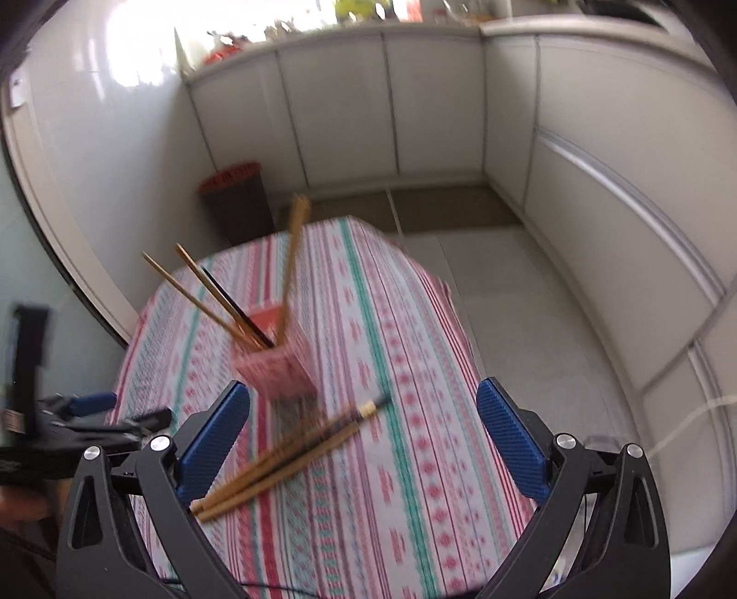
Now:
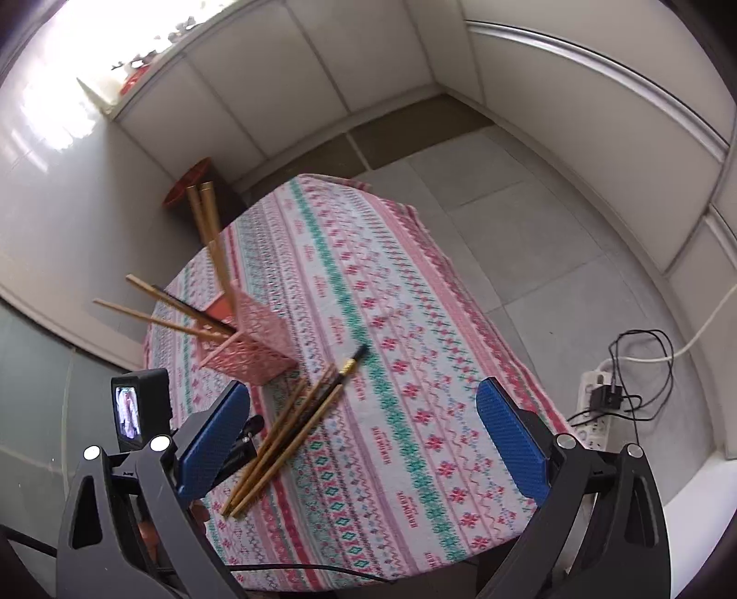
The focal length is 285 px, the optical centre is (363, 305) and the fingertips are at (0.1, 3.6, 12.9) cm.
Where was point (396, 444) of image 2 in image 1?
[398, 487]
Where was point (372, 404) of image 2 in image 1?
[384, 448]
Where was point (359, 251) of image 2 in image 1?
[397, 311]
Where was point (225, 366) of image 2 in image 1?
[255, 376]
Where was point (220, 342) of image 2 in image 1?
[253, 350]
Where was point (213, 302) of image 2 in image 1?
[261, 311]
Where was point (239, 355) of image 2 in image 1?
[272, 370]
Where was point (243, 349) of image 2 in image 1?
[278, 366]
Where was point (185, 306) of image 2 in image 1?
[229, 303]
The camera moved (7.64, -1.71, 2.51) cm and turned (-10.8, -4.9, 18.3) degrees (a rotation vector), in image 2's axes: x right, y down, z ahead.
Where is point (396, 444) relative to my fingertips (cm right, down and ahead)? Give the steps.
Same point in image 1: (398, 487)
Lens distortion: too large to triangulate
Depth by eye: about 24.5 cm
Right of the camera: about 3.1 cm
Down from the camera: about 13.2 cm
Offset = (right, down, depth) - fingertips = (3.1, 13.2, 24.5) - (0.1, 3.6, 12.9) = (3.0, 9.6, 11.6) cm
Between the fingers? no
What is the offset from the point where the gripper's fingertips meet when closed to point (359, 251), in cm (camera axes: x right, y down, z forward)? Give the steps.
Same point in image 1: (397, 311)
Lens distortion: small
With the camera's turn undone = (397, 311) rotated by (10.8, 4.9, -18.3) degrees = (414, 242)
Disparity in x = 414 - 359 = 55 px
Pixels from centre = 414 - 363 = 51 px
Depth = (focal length * move right - pixels from centre * move ahead) / disparity = (285 * 7.64 - 51 * 2.51) / 55 = (2177.4 - 128.01) / 55 = 2049.39 / 55 = 37.3 cm
Right of the camera = (x - centre x) * depth / focal length = (359 - 363) * 37.3 / 285 = -0.5 cm
Down from the camera = (y - centre y) * depth / focal length = (251 - 305) * 37.3 / 285 = -7.1 cm
Offset = (right, down, depth) - fingertips = (-0.5, -7.1, 37.3) - (0.1, 3.6, 12.9) = (-0.6, -10.7, 24.4) cm
Between the fingers? no
